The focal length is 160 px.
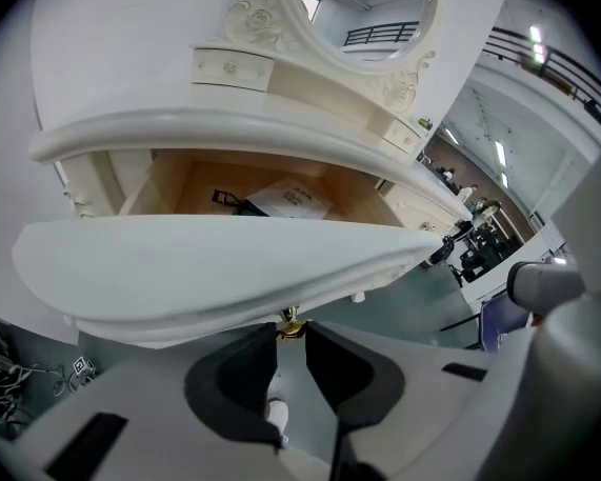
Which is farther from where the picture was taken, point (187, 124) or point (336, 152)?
point (336, 152)

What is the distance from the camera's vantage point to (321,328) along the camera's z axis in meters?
0.084

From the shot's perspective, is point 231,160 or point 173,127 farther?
point 231,160

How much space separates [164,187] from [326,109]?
1.665ft

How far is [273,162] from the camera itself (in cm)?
28.5

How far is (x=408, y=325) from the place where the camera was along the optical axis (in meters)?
0.966

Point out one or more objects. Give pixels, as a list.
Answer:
- small brass knob (289, 327)

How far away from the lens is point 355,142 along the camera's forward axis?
0.500 feet

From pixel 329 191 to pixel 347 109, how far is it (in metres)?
0.359

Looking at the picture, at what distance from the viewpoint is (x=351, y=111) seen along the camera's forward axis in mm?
439

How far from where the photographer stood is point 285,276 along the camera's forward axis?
0.279 ft

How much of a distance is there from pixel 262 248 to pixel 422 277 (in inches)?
74.19

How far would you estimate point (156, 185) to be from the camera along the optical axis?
0.388ft

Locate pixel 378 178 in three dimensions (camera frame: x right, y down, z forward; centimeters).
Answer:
(13.2, -10.5, 24.8)

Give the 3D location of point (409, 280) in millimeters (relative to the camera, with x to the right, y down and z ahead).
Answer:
(1006, 356, 1284)

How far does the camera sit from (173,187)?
0.162 metres

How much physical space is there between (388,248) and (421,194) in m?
0.228

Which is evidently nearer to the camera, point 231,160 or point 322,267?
point 322,267
